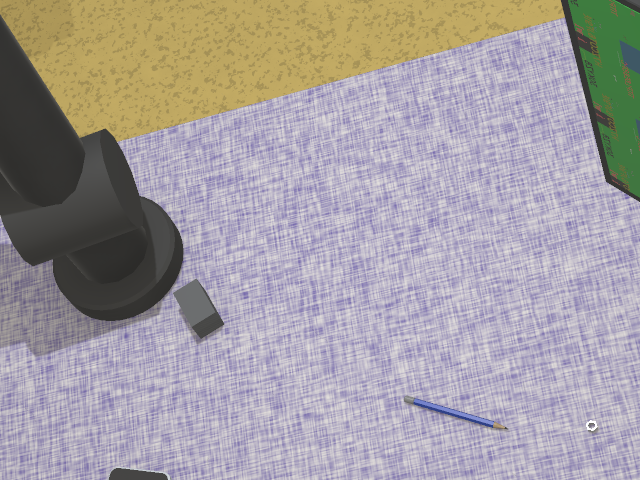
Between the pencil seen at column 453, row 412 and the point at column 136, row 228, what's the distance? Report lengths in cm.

37 cm

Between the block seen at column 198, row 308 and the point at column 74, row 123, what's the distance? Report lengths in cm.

149 cm

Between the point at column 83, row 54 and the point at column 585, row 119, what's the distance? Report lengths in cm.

168 cm

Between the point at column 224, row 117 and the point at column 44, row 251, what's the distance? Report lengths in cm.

31 cm

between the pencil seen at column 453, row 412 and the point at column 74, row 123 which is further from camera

the point at column 74, row 123

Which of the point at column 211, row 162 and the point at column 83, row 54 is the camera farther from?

the point at column 83, row 54

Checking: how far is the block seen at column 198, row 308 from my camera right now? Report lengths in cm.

170 cm

